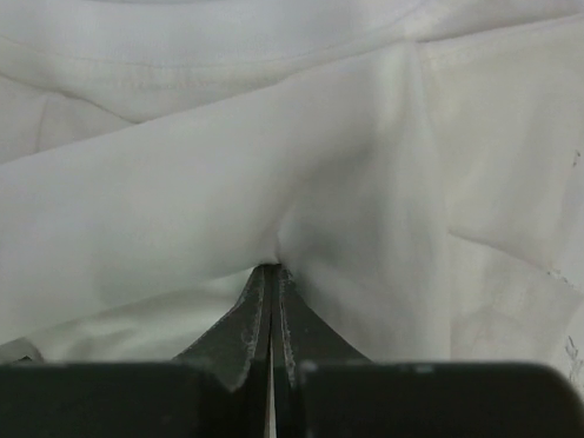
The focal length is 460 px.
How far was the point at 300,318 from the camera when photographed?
100mm

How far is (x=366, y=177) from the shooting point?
140 millimetres

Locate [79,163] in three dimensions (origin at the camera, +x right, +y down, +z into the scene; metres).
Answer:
(-0.067, -0.018, 0.142)

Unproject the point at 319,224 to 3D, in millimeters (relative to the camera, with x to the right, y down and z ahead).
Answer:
(9, 2, 144)

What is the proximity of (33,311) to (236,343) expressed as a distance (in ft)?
0.283

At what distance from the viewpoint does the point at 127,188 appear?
139 mm

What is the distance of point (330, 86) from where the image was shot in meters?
0.137

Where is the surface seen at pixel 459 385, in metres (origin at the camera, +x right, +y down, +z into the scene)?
(0.012, 0.012, 0.034)

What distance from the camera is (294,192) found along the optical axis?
142mm

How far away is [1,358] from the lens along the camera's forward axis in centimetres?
14.8

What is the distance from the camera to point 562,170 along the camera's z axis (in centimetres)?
14.5

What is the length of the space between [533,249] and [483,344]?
0.035 metres

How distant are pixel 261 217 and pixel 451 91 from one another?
6.9 cm

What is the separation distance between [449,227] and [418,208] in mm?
15

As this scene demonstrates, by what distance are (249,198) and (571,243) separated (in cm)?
10.4

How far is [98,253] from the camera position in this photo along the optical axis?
13.8 centimetres

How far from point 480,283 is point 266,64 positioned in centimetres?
9.7

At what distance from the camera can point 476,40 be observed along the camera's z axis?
138mm
